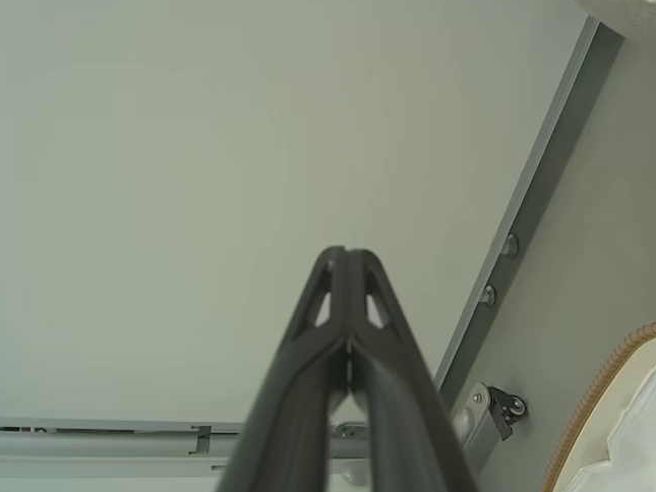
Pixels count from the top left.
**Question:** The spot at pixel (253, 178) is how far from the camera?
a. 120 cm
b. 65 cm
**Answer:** b

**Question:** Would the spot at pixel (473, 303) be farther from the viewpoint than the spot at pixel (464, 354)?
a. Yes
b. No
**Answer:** b

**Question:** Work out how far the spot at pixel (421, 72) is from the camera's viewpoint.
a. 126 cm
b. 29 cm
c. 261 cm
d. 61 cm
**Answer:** d

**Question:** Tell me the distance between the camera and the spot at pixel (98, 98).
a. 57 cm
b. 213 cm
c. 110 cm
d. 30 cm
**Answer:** a

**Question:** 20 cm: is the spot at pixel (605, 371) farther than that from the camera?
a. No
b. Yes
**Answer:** b

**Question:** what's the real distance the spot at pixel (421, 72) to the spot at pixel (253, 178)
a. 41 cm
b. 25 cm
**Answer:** b

